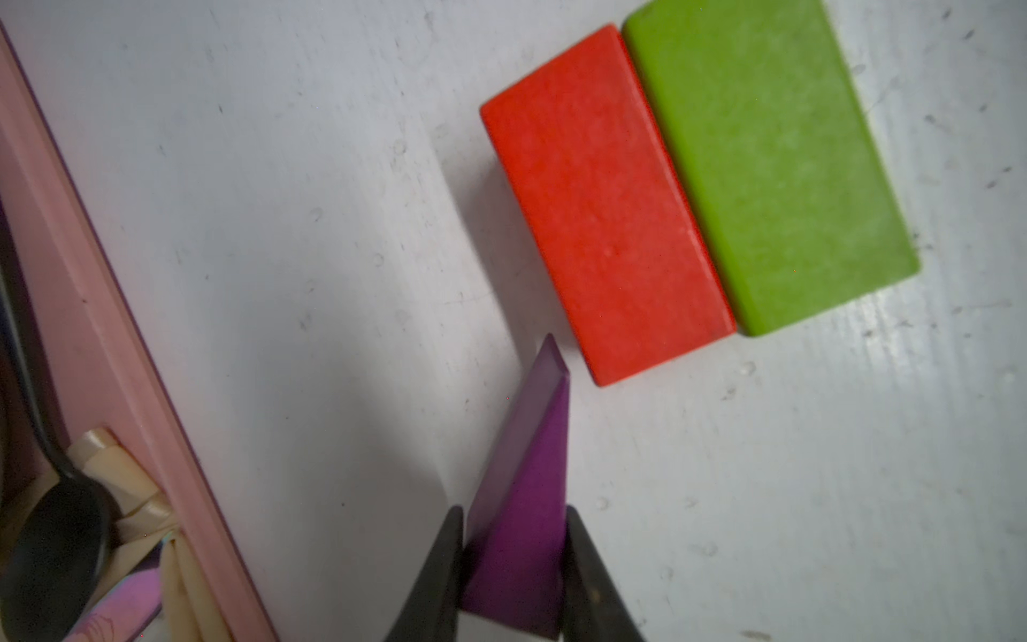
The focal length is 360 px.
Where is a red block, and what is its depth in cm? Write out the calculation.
Position in the image: (572, 125)
Opposite edges: (545, 64), (668, 359)
Span in the image = √((668 − 545)² + (359 − 64)²) = 320 px
True span ≈ 5.8 cm
Distance from the camera = focal length × true span ÷ span in the image = 360 × 5.8 ÷ 320 = 6.5 cm
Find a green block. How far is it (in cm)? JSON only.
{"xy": [743, 72], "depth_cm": 6.2}
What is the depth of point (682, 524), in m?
0.106
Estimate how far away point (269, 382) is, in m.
0.126
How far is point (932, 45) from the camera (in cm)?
8.0
